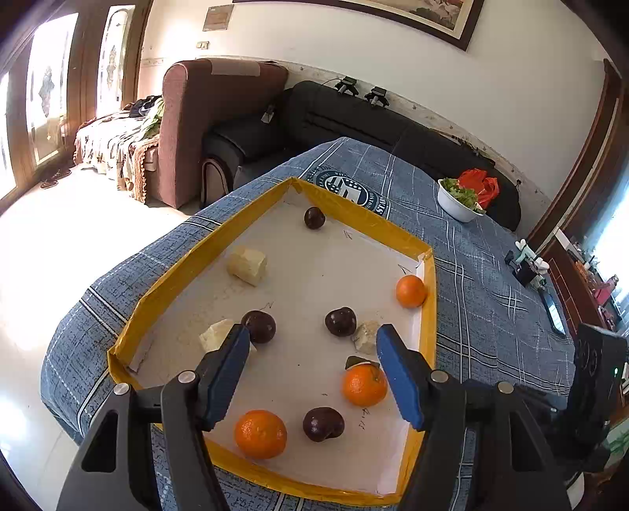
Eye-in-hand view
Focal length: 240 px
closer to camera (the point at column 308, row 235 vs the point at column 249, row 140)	the point at column 308, row 235
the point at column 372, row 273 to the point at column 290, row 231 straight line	0.12 m
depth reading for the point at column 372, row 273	0.30 m
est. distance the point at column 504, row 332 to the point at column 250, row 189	0.48 m
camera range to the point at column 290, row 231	0.30 m
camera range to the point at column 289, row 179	0.32 m
